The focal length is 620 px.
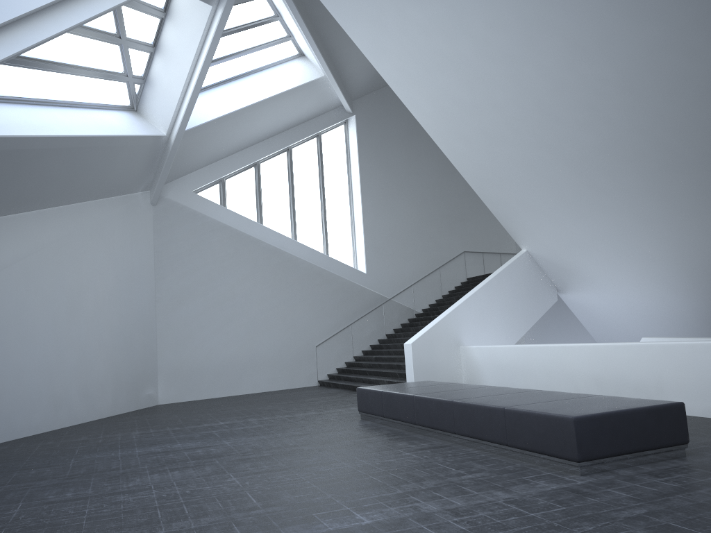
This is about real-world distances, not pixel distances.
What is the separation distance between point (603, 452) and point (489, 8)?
7220 mm

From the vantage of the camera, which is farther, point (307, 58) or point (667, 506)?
point (307, 58)

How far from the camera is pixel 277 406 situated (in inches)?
566

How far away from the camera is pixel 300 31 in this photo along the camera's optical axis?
659 inches

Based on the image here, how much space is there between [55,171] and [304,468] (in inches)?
347

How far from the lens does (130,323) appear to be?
15.9 meters

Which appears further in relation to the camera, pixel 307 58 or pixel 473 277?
pixel 473 277

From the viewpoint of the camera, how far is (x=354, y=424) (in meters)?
10.5

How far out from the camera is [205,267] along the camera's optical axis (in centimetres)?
1825

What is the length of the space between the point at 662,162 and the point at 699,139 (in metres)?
1.09

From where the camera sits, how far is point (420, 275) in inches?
925

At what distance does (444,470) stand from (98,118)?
445 inches

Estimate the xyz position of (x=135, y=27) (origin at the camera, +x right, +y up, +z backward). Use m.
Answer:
(-4.83, 5.25, -13.50)

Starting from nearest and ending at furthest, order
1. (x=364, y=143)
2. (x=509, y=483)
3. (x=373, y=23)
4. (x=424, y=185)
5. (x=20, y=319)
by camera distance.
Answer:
(x=509, y=483)
(x=20, y=319)
(x=373, y=23)
(x=364, y=143)
(x=424, y=185)

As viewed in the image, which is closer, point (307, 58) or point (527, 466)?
point (527, 466)

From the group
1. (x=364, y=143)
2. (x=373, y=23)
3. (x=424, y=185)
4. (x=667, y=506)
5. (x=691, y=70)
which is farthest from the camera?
(x=424, y=185)

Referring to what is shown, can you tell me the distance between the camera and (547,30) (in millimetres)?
9552

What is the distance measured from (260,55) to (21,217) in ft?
28.6

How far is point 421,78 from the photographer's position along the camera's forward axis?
13499 millimetres

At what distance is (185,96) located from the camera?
15189mm

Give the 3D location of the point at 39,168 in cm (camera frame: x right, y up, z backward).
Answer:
(-616, 190, -1199)

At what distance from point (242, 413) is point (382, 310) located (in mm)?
9611

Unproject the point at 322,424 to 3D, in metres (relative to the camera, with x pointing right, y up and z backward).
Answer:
(-0.58, -2.77, -10.81)
